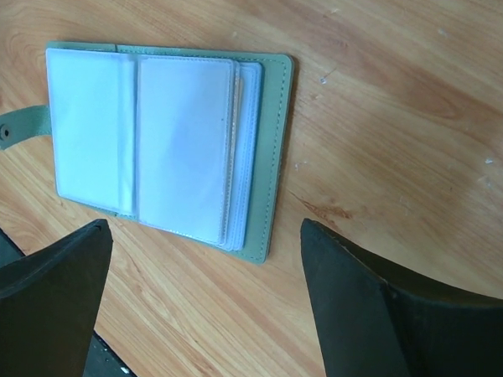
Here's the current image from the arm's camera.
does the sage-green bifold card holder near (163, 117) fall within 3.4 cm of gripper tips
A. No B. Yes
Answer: A. No
